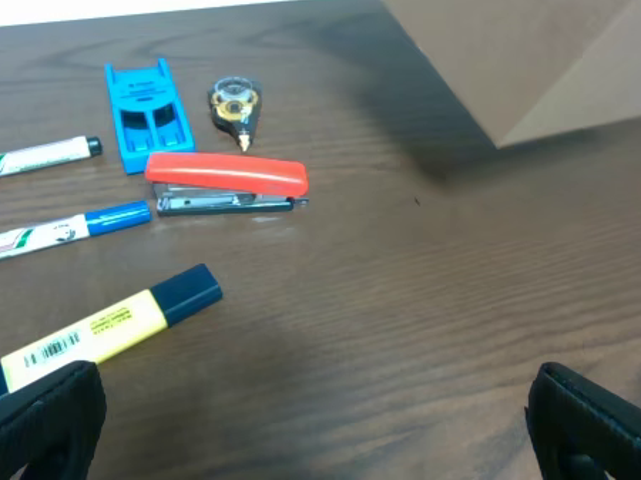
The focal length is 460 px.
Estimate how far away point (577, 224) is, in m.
0.327
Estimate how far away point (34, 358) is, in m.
0.222
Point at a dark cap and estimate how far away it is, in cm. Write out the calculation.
Pixel: (187, 292)
Edges: (160, 307), (215, 280)
Span in pixels = sqrt((215 - 160)**2 + (307 - 280)**2) = 61 px
Physical span ~ 3.2 cm
Distance from the camera = focal length * physical span / span in pixels = 460 * 3.2 / 61 = 24.1 cm
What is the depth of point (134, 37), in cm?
49.8
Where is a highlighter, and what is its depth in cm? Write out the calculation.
Pixel: (120, 325)
Edges: (93, 315), (111, 355)
Span in pixels = sqrt((111 - 93)**2 + (355 - 315)**2) = 44 px
Physical span ~ 2.3 cm
Distance from the camera = focal length * physical span / span in pixels = 460 * 2.3 / 44 = 24.0 cm
